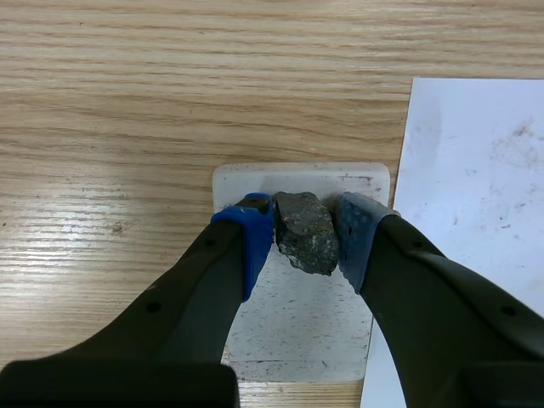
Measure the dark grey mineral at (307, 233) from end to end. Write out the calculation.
Actual size ≈ 3.1 cm
Edges: (306, 192), (308, 272)
Size in pixels = √((308 - 306)² + (272 - 192)²) = 80 px
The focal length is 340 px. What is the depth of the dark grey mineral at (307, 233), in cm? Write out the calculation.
Distance = focal length × actual size / size in pixels = 340 × 3.1 / 80 = 13.2 cm
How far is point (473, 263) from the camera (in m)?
0.140
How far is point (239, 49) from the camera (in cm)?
10.8
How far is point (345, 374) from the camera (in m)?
0.149
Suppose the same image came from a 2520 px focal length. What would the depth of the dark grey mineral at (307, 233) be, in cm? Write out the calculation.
Distance = focal length × actual size / size in pixels = 2520 × 3.1 / 80 = 97.7 cm
